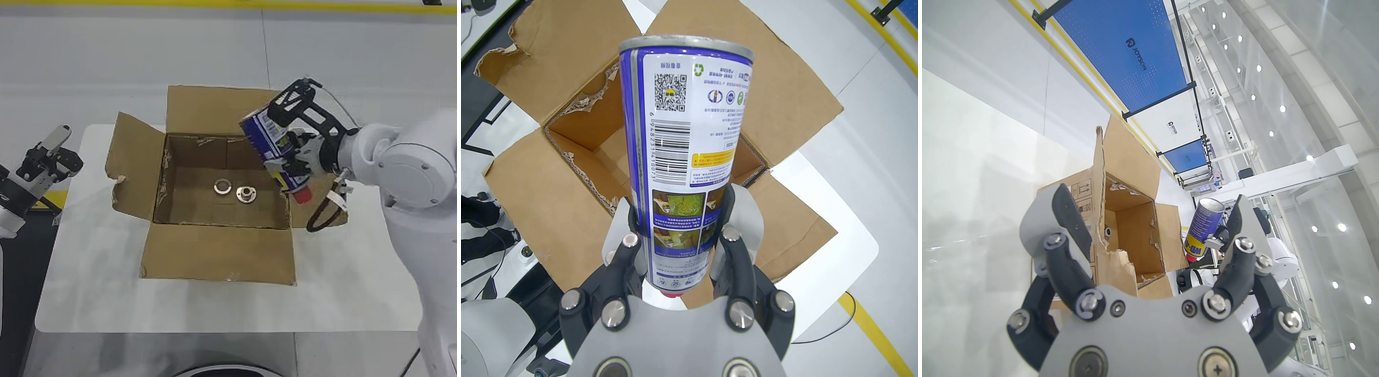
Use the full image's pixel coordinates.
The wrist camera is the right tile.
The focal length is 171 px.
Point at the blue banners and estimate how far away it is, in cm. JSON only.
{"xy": [1121, 46], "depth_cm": 171.3}
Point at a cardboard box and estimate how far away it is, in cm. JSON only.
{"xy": [1078, 189], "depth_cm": 32.2}
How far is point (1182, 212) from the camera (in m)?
4.600
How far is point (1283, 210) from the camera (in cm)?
706.1
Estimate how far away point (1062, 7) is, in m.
1.321
